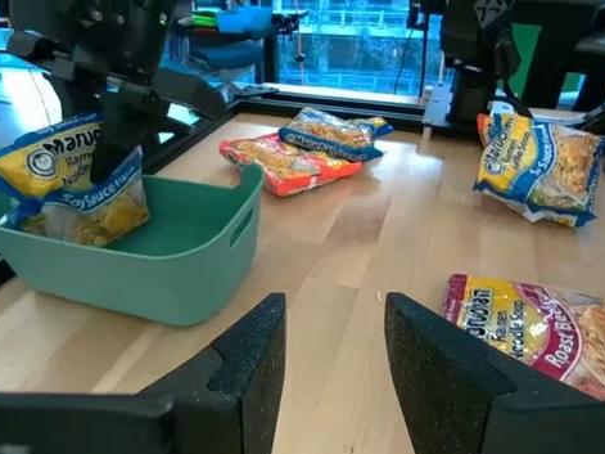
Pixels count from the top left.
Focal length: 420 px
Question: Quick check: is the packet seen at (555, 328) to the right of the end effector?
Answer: yes

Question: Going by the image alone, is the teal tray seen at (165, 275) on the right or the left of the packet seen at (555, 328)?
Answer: left

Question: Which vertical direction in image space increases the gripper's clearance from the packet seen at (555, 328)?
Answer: up

